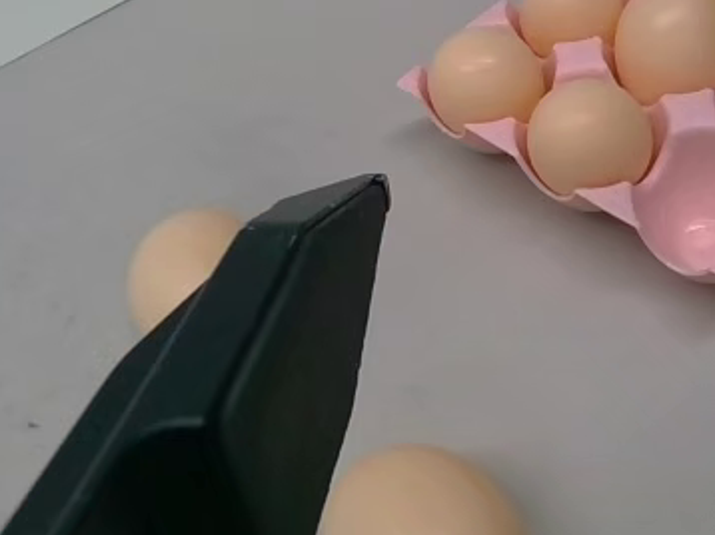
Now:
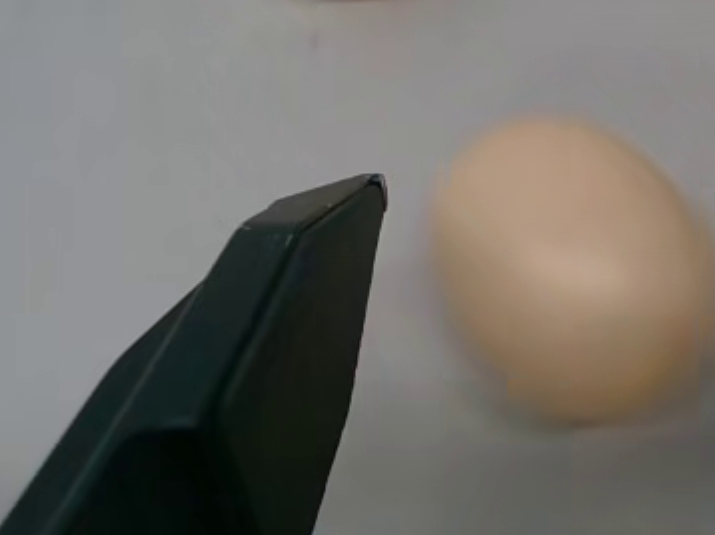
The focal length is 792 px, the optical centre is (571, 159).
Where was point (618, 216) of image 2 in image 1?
[444, 504]
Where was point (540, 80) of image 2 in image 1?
[386, 401]
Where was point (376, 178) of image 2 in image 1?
on the gripper
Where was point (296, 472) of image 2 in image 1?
on the gripper
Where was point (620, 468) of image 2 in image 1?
out of view
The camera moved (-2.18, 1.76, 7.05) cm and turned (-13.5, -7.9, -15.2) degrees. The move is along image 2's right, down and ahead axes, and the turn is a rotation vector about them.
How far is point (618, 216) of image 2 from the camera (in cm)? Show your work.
Same point in image 1: (444, 504)
Lens distortion: small
With the camera's turn undone = (444, 504) rotated by (13.5, 7.9, 15.2) degrees = (503, 270)
Parallax in x = 503 − 618 = -115 px
Pixels from centre = 503 − 571 = -68 px
Depth = (focal length × move right − pixels from centre × move ahead) / parallax = (792 × (-2.18) − (-68) × 7.05) / (-115) = (-1726.56 − (-479.4)) / (-115) = -1247.16 / (-115) = 10.8 cm
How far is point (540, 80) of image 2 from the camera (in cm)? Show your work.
Same point in image 1: (386, 401)
Lens distortion: small
With the camera's turn undone = (386, 401) rotated by (13.5, 7.9, 15.2) degrees = (473, 167)
Parallax in y = 167 − 80 = 87 px
Pixels from centre = 167 − 159 = 8 px
Depth = (focal length × move down − pixels from centre × move ahead) / parallax = (792 × 1.76 − 8 × 7.05) / 87 = (1393.92 − 56.4) / 87 = 1337.52 / 87 = 15.4 cm
